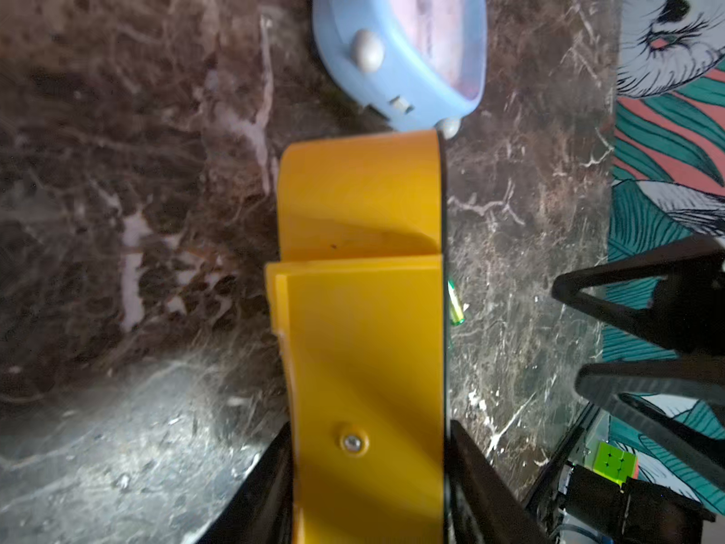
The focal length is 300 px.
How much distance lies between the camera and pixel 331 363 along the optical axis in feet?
0.24

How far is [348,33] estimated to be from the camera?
0.392 ft

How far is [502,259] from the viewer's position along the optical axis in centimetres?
29.0

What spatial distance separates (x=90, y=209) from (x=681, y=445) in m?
0.24

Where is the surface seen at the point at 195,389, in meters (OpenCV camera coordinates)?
(-0.068, 0.045, 0.128)

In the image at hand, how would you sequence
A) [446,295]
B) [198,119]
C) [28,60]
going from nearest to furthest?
[446,295]
[28,60]
[198,119]

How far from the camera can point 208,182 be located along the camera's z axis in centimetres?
12.3

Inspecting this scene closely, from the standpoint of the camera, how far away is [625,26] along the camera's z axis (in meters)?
0.53

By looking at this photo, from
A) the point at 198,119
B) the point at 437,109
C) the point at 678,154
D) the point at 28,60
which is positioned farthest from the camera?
the point at 678,154

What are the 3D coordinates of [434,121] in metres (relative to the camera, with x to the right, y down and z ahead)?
(0.037, -0.073, 0.156)

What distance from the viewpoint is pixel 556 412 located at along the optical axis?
1.425 ft

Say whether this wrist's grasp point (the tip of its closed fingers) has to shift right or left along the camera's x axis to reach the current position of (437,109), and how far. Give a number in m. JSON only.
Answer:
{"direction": "right", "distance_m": 0.034}

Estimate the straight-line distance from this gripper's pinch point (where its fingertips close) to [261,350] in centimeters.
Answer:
7.0

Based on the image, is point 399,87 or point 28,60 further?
point 399,87

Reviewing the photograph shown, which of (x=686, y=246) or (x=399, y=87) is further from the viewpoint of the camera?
(x=686, y=246)

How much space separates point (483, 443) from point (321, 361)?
292 mm

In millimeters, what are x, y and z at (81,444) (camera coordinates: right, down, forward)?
(-95, 55, 107)

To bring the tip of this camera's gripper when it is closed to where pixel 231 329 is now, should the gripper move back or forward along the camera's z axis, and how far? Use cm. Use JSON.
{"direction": "forward", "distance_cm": 3.8}

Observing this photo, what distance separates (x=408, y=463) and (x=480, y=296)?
0.704ft

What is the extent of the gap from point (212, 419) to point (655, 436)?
0.630 ft

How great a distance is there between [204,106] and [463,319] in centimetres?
20.1

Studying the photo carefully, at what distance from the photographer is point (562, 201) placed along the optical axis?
1.244 ft

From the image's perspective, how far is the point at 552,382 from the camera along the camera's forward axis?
0.41 meters

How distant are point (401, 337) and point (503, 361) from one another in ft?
0.93

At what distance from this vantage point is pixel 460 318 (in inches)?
8.97

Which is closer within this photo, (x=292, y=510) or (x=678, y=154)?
(x=292, y=510)

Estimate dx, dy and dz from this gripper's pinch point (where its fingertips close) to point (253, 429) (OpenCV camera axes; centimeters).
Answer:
(-5.3, 2.1, 4.9)
